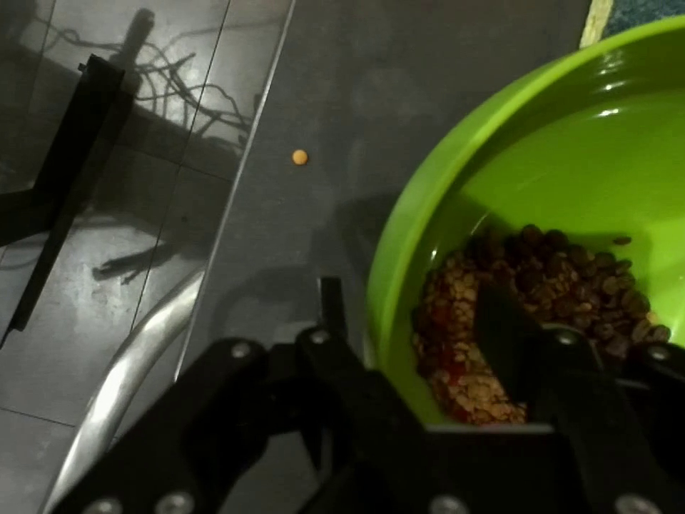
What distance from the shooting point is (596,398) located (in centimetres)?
9.7

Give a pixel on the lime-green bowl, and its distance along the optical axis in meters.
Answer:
[668, 157], 0.188 meters

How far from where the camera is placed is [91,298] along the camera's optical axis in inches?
41.23

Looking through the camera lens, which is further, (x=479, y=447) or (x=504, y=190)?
(x=504, y=190)

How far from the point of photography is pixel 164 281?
1.07 m

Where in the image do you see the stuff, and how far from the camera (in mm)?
(582, 278), 202 mm

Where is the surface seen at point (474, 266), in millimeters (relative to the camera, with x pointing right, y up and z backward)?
(48, -3, -193)

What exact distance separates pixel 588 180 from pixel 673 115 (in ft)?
0.10

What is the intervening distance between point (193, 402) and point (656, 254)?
0.19 meters

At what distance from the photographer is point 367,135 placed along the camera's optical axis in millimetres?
218

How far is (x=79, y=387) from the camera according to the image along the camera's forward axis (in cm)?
107.0

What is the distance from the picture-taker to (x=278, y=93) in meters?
0.21

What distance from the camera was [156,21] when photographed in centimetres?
97.1

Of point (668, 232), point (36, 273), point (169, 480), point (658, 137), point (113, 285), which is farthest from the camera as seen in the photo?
point (113, 285)

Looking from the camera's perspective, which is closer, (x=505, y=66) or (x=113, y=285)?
(x=505, y=66)

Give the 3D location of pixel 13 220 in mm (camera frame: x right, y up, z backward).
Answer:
(-488, 54, -758)

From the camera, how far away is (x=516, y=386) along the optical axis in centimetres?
14.2

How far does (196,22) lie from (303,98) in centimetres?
90.1

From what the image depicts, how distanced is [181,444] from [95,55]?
1.06 meters
